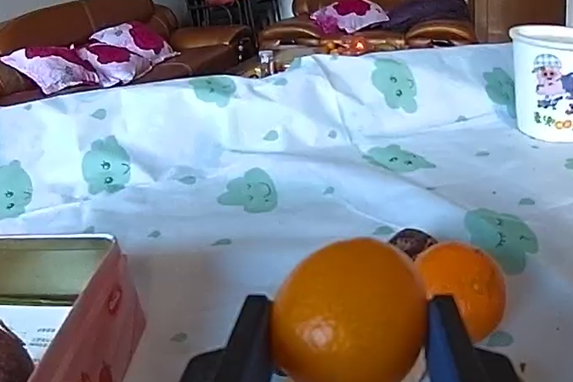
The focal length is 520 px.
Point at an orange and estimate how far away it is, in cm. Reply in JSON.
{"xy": [347, 316], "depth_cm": 10.4}
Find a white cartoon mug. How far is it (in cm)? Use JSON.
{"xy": [564, 66], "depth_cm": 42.1}
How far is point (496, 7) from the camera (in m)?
4.193
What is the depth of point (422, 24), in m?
3.523
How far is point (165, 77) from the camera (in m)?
2.716
